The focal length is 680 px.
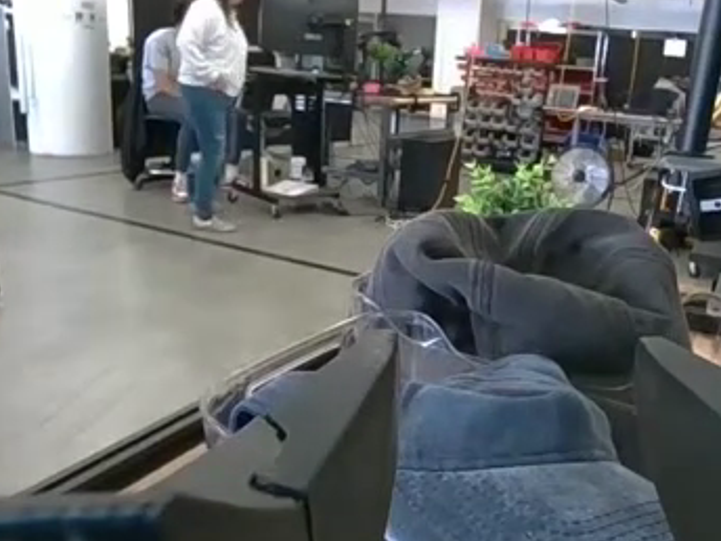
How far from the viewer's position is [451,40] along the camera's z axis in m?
5.46

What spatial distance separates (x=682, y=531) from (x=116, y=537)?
75 mm

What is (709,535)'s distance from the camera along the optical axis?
7.8cm

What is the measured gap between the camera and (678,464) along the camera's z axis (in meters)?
0.09

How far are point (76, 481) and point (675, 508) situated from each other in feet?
1.25

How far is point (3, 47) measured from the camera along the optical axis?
5493 millimetres

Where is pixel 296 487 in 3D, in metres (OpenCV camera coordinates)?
(-0.005, 0.019, 0.062)

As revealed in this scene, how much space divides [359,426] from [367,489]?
0.01m

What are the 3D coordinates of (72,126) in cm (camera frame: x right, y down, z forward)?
(-218.3, -111.3, 556.4)

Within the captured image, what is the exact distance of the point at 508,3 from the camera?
523.4 cm

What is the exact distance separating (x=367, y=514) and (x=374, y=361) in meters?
0.02

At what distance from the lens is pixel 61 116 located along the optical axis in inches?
217.19

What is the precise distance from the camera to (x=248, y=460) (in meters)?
0.07

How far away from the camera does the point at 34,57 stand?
5.31m

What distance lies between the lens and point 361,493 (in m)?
0.08

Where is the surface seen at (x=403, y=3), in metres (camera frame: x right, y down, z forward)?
(0.360, -2.184, 5.475)
